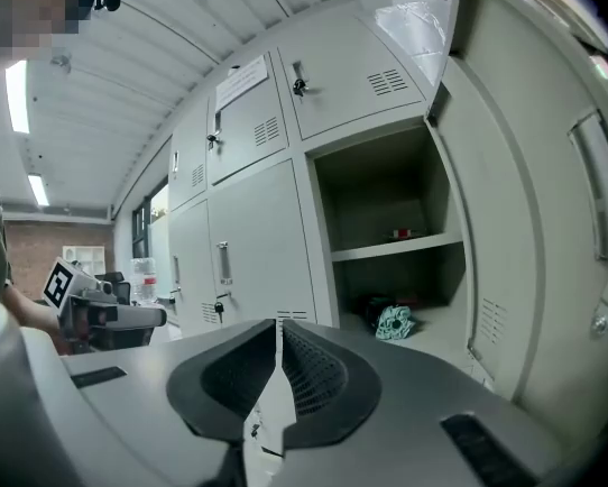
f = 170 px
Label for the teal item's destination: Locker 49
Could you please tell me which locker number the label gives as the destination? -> Locker 49
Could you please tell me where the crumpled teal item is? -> It is in the lower compartment of the open locker, under the shelf.
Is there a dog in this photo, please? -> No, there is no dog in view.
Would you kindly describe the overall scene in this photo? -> A wide-angle view from a gripper shows a bank of light grey metal lockers, with keys hanging from some of the doors. One locker stands open, with a few small items inside. To the left, part of a person is visible in a room with a white ceiling, strip lights and a brick wall.
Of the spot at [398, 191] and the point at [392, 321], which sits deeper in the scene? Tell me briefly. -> the spot at [398, 191]
